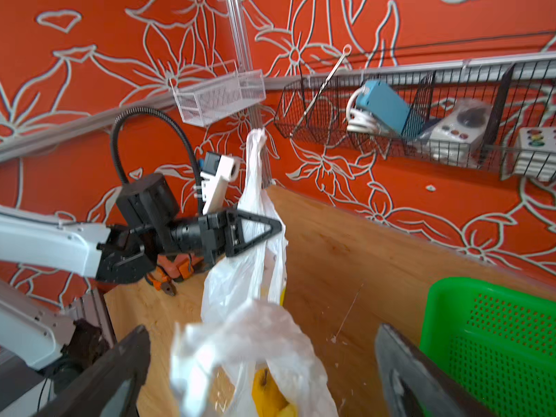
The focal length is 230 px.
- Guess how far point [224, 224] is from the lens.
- 31.7 cm.
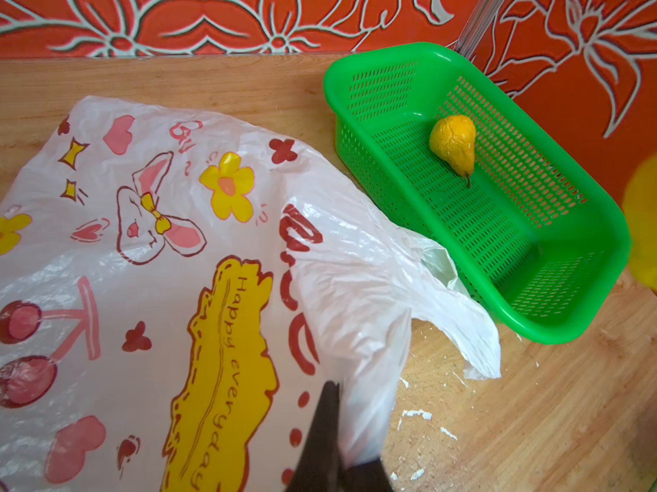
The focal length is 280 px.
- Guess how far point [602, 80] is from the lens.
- 45.2 cm.
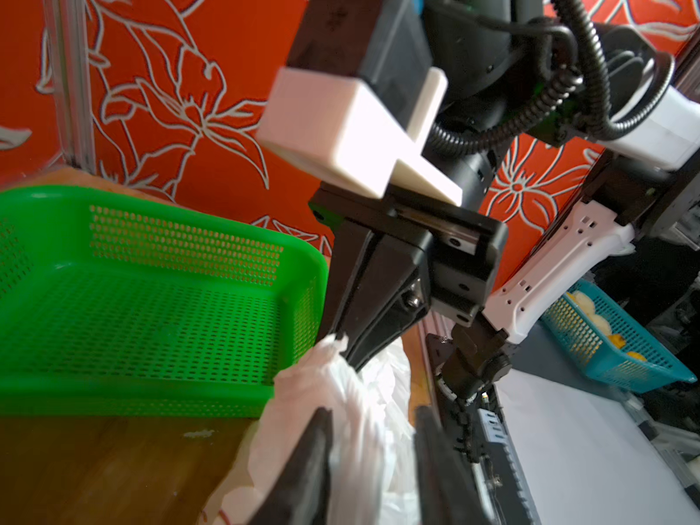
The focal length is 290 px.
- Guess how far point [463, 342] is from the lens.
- 45.5 cm.
